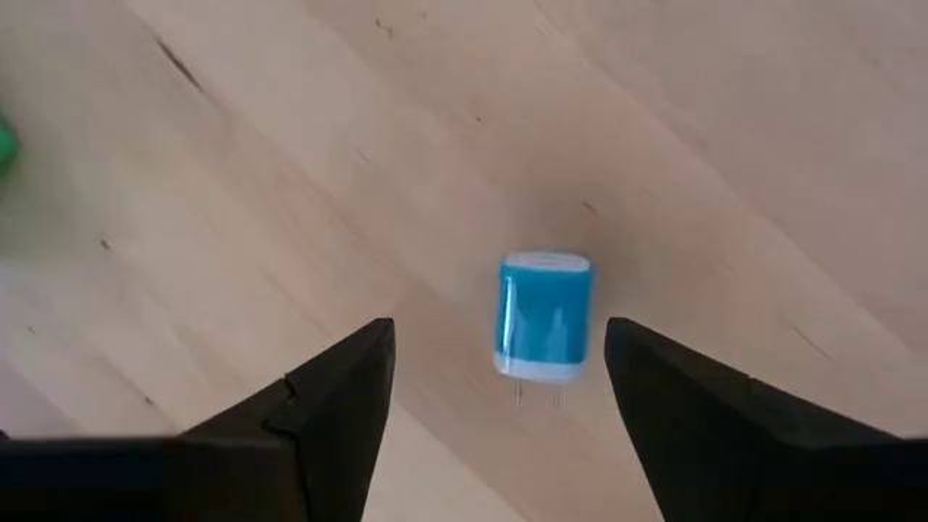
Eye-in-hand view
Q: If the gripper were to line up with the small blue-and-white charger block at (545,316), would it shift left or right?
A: right
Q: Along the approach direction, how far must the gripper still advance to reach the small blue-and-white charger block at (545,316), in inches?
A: approx. 1.0 inches
